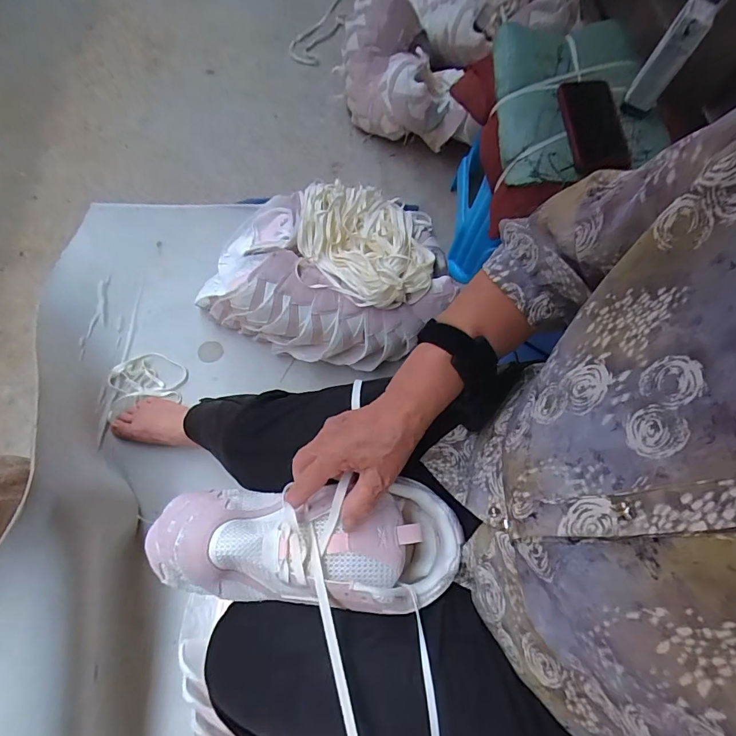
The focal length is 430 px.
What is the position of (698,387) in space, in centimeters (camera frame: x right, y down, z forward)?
(16.1, 1.0, 21.0)

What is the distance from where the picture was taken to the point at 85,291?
91.6cm

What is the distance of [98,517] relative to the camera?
662mm

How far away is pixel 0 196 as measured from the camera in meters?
1.060

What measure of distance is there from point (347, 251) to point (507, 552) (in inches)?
23.60

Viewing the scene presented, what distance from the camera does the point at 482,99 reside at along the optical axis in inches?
36.91

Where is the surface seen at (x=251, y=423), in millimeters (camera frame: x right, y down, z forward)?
(-123, 58, 457)

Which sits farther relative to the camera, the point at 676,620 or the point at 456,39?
the point at 456,39

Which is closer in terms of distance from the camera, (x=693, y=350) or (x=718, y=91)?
(x=693, y=350)

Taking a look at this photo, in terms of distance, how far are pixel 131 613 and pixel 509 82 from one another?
3.487ft

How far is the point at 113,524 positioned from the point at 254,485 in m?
0.386

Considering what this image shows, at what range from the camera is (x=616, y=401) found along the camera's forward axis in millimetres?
244

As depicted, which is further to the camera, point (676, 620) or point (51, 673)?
point (51, 673)

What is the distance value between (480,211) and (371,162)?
0.428m

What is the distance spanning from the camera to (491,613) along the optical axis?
0.342 m

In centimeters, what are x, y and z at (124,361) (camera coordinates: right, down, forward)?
(-47.8, -1.3, 84.7)

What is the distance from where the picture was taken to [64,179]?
1089mm

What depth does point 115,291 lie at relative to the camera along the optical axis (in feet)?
3.029

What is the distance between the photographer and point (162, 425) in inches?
30.14

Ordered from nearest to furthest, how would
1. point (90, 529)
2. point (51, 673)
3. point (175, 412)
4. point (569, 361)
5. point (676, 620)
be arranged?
point (676, 620) < point (569, 361) < point (51, 673) < point (90, 529) < point (175, 412)

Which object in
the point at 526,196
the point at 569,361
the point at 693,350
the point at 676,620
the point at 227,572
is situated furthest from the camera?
the point at 526,196

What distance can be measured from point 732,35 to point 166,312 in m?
1.200

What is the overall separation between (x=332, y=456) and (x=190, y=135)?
1.111 metres
